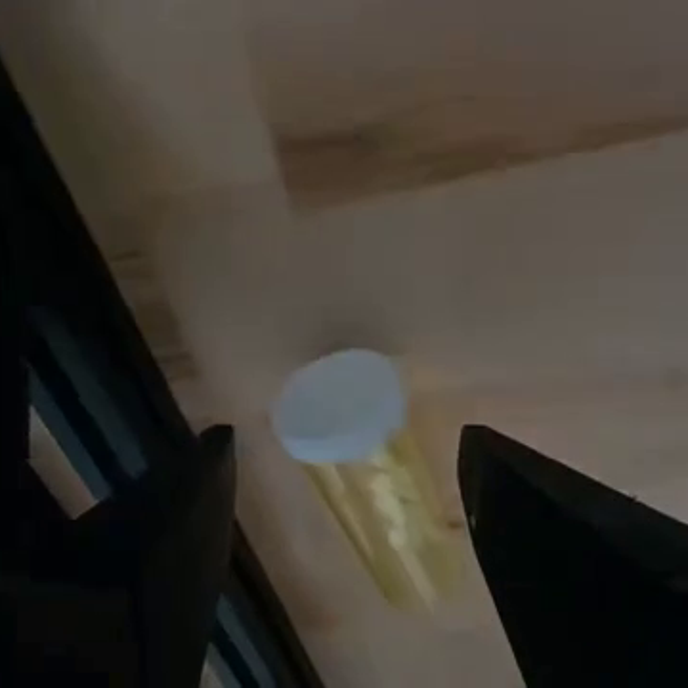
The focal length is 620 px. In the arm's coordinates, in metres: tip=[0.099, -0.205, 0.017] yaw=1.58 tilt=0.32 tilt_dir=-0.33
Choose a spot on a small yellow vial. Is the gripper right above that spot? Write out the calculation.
Small yellow vial: pixel (341, 404)
Where the gripper would land: (358, 358)
Offset right in the picture ≈ -0.003 m
Offset up in the picture ≈ -0.007 m
Picture right, in the arm's axes = (cos(yaw), sin(yaw)) = (cos(1.58), sin(1.58)) = (-0.009, 1.000)
Picture up, in the arm's axes = (-sin(yaw), cos(yaw)) = (-1.000, -0.009)
Move = offset right · picture right + offset up · picture up = -0.003 · (-0.009, 1.000) + (-0.007) · (-1.000, -0.009) = (0.007, -0.003) m
Target = tip + move = (0.099, -0.205) + (0.007, -0.003) = (0.106, -0.208) m
Length of the move = √(0.007² + (-0.003)²) = 0.008 m
Lined up (within 0.02 m)? 0.008 < 0.02, so yes
